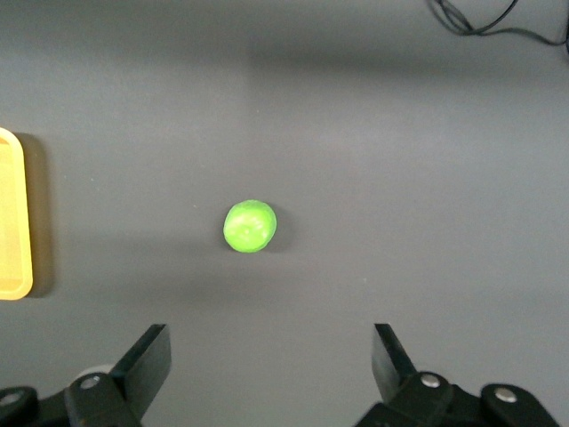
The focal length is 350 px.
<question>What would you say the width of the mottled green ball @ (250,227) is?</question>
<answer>0.073 meters</answer>
